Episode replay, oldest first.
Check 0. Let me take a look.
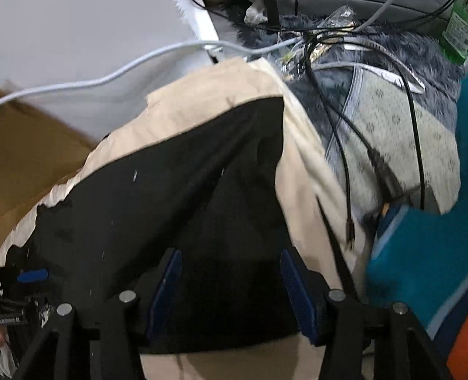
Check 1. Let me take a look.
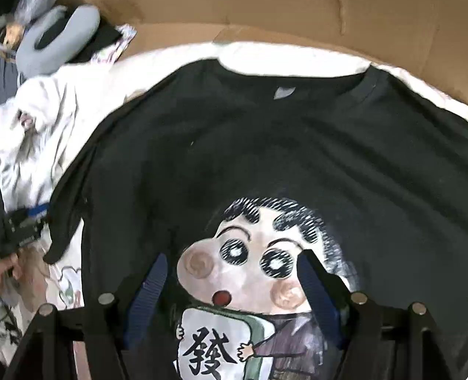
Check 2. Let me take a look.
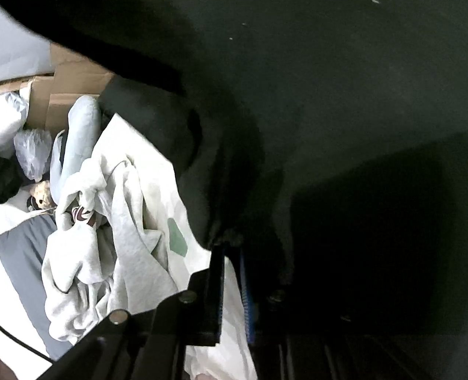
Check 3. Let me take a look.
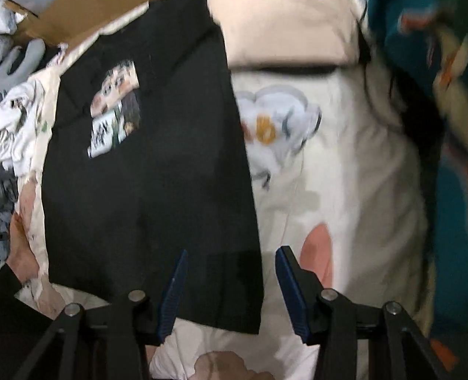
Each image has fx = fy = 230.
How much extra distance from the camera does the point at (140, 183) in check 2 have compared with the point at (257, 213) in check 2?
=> 13.1 cm.
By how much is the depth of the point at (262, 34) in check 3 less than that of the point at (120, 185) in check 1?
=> 5.2 cm.
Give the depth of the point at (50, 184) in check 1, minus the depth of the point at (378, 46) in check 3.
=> 14.1 cm.
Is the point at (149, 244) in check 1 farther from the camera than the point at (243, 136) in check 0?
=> Yep.
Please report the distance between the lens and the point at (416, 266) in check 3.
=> 18.0 cm.
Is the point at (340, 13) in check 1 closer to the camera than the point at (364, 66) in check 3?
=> Yep.
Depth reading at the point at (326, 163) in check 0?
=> 20.2 cm.
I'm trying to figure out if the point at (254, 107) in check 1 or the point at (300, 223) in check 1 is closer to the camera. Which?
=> The point at (300, 223) in check 1.
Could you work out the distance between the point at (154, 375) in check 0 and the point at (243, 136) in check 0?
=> 24.8 cm.
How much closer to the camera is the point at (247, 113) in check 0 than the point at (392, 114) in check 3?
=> 4.2 cm.
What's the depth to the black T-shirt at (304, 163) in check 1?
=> 21.0 cm.
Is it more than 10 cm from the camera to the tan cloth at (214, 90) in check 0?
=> Yep.
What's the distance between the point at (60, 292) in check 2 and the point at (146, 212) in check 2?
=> 20.9 cm.
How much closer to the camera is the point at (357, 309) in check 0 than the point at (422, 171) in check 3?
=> 14.0 cm.
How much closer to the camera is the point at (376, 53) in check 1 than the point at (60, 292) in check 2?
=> 4.1 cm.
